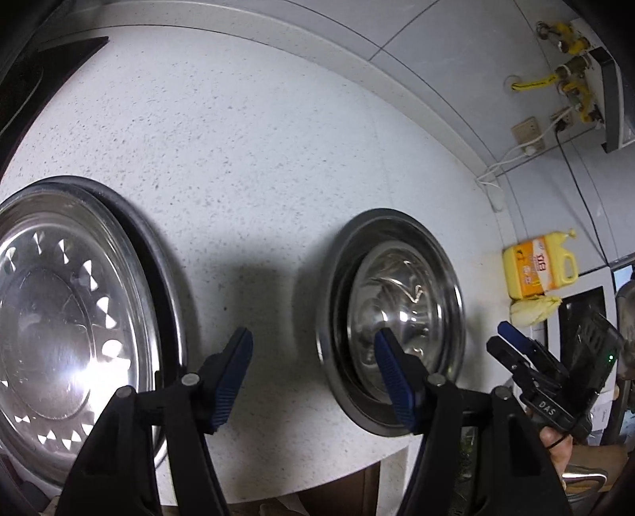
How far away from the viewer does the point at column 475, row 424 sit in cm? A rough figure will do.
Answer:
Around 6 cm.
Does the gap between the lens and the point at column 369, row 138 exceed 16 cm?
Answer:
Yep.
How far is the point at column 475, row 424 away from the point at column 482, row 207 in cm? A rough figure will do.
Answer:
Around 65 cm.
Looking at this photo, is the point at column 430, row 216 farther from the camera than the point at column 482, row 207?
Answer:
Nope.
Determine whether the point at column 284, row 299 or the point at column 185, row 377 is closer to the camera.
Answer:
The point at column 185, row 377.
Next, the distance between the point at column 185, row 377 and the point at column 430, row 216. Report lengths in cm. A rough figure will do.
Answer:
Around 35 cm.
